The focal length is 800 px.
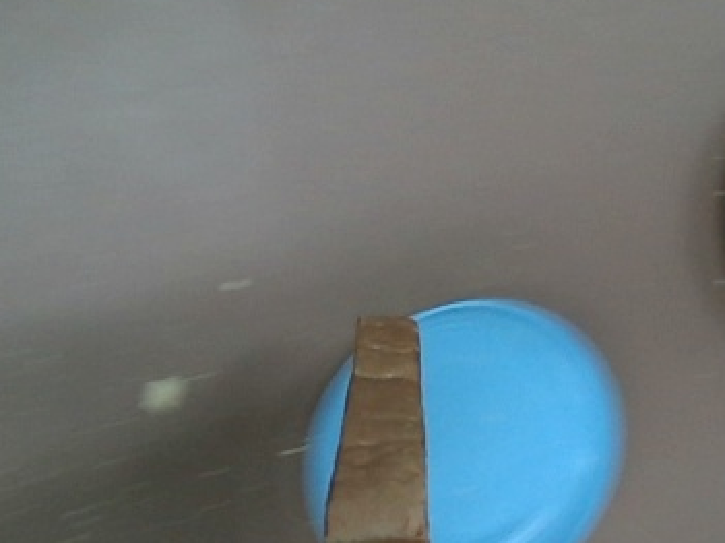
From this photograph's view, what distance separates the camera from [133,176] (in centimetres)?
45.3

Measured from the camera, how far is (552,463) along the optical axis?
516 mm

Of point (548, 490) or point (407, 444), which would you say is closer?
point (407, 444)

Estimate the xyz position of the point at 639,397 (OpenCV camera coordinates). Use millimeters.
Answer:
(191, 87, 534)

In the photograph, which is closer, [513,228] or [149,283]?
[149,283]

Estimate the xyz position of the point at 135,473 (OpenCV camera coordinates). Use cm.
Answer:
(-13.2, 11.9, 46.8)

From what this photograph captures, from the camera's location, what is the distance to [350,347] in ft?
1.601

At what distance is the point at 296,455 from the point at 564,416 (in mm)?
176

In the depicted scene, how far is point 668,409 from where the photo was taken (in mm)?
540

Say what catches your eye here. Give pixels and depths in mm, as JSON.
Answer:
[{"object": "blue plate", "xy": [517, 436], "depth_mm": 510}, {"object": "bread slice", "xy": [372, 494], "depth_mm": 154}]

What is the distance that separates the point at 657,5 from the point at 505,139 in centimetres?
13.2

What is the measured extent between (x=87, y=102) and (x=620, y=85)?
0.317 m

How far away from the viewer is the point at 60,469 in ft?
1.505

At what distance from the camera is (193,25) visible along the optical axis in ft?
1.483

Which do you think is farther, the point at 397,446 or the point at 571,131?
the point at 571,131

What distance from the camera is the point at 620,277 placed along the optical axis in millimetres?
522

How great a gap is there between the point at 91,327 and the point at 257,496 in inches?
5.49

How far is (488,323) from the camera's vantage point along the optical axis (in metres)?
0.492
